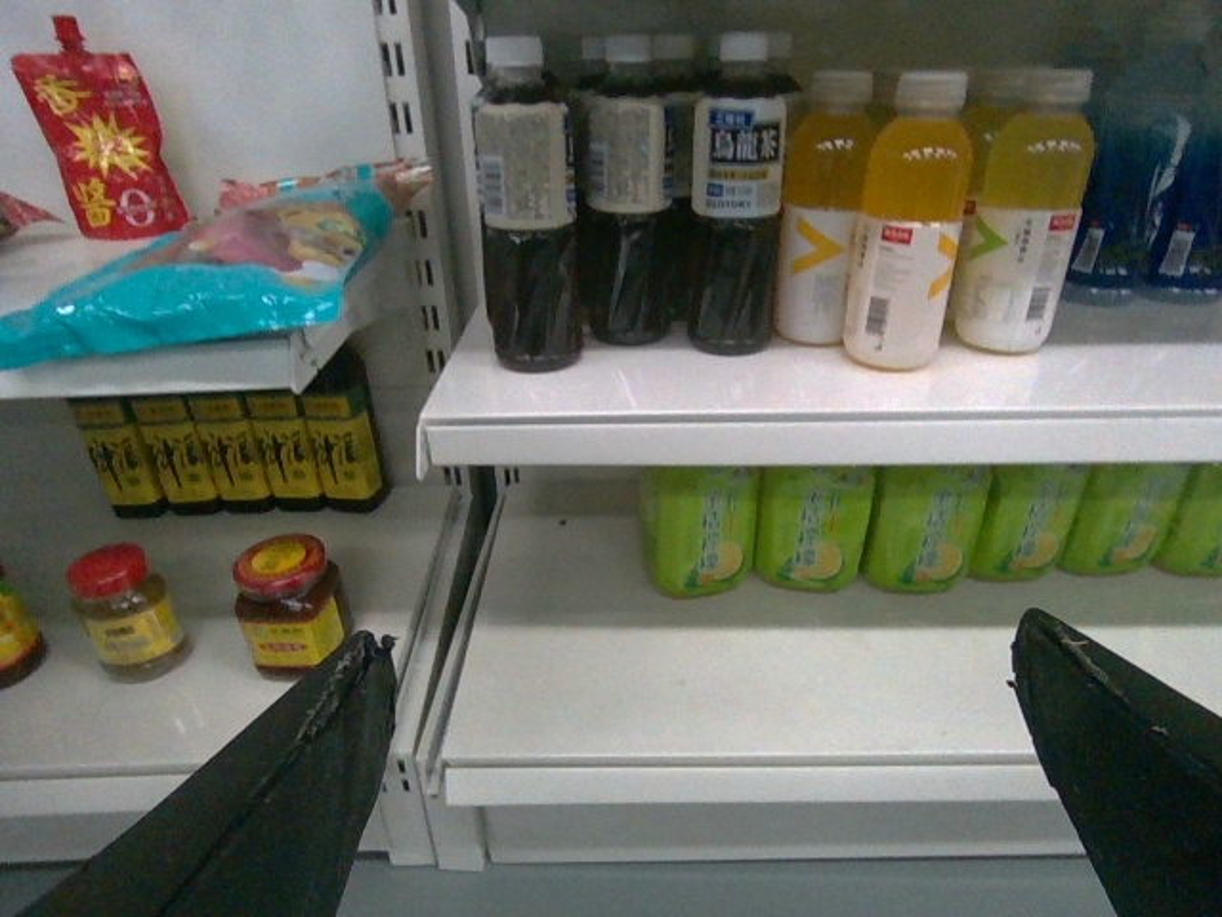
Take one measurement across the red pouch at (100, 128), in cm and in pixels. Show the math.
Actual size ≈ 9.5 cm
Endpoints: (51, 149), (154, 106)
Apparent size = √((154 − 51)² + (149 − 106)²) = 112 px
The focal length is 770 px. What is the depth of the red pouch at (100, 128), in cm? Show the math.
Distance = focal length × actual size ÷ apparent size = 770 × 9.5 ÷ 112 = 65.3 cm
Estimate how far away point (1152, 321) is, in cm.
62.5
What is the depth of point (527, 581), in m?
0.767
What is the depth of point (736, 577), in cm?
73.3
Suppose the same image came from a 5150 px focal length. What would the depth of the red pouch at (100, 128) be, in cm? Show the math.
Distance = focal length × actual size ÷ apparent size = 5150 × 9.5 ÷ 112 = 436.8 cm
